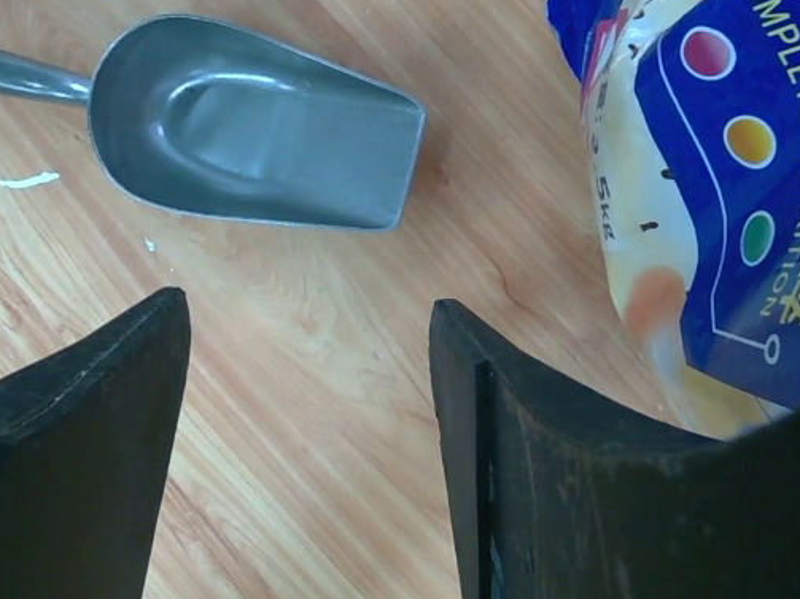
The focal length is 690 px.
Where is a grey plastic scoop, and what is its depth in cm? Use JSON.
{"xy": [244, 134], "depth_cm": 31.3}
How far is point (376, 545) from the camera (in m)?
0.310
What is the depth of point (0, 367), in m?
0.343
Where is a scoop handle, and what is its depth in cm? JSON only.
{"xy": [0, 72], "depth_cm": 32.6}
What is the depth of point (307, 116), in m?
0.306
